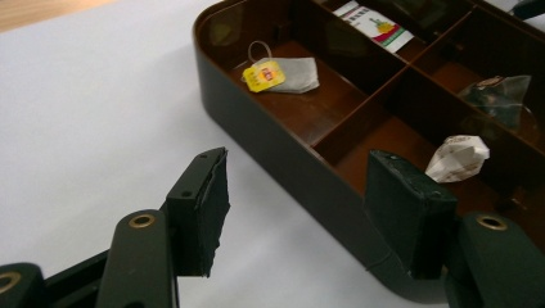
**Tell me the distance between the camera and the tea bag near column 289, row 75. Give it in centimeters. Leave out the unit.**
24.9

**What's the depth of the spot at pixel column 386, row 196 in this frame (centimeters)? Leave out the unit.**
8.4

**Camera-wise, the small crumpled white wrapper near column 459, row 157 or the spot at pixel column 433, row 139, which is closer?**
small crumpled white wrapper near column 459, row 157

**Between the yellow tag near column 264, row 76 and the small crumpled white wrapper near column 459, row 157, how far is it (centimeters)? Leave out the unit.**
16.4

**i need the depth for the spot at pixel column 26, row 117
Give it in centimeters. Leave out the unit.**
20.7

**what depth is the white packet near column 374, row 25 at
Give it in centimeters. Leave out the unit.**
30.4

